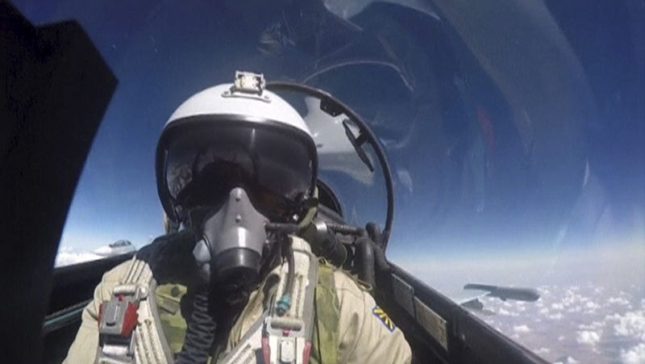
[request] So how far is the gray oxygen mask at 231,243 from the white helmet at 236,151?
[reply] 155 millimetres
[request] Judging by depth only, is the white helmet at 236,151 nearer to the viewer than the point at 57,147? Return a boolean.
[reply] true
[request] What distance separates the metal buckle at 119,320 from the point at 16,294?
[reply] 380 millimetres
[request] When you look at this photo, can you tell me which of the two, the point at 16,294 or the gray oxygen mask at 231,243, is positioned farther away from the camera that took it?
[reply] the point at 16,294
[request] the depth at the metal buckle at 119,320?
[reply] 697 millimetres
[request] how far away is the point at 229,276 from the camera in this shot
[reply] 692 millimetres
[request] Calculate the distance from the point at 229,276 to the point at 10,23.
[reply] 584 millimetres
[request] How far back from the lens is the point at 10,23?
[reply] 819 millimetres
